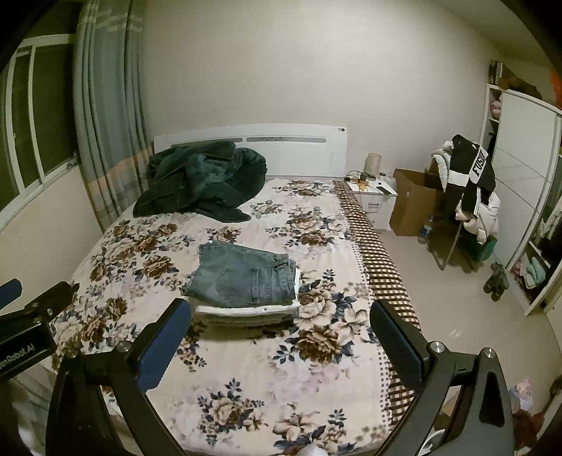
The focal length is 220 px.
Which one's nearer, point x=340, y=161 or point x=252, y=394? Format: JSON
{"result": "point x=252, y=394"}
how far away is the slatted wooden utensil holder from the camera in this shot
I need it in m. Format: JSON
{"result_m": null}
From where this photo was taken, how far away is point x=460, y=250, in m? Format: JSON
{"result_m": 1.74}
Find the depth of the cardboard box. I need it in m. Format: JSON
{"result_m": 1.70}
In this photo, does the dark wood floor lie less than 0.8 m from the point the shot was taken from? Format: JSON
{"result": null}
